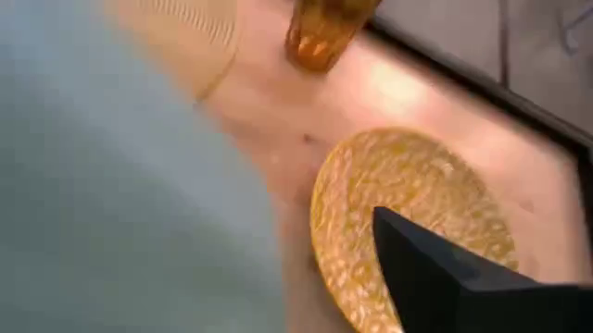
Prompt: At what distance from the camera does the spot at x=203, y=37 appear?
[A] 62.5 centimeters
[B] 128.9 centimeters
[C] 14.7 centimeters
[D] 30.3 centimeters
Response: [D] 30.3 centimeters

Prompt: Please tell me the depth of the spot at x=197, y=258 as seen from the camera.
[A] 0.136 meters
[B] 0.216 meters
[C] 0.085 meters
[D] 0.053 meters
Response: [B] 0.216 meters

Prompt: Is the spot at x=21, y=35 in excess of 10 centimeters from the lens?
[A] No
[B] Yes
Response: [B] Yes

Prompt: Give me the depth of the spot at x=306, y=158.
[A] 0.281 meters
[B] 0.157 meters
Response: [A] 0.281 meters

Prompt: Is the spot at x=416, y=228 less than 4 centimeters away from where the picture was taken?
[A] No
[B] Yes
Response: [A] No

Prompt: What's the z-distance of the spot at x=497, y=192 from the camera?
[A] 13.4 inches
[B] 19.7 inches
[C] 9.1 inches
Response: [A] 13.4 inches

